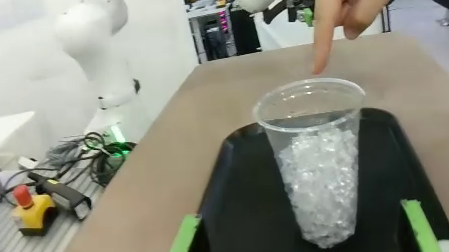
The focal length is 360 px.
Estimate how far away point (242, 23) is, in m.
2.47
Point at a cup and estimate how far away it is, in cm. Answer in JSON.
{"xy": [316, 161], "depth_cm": 27.5}
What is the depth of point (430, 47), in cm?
350.0
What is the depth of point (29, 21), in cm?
183.3
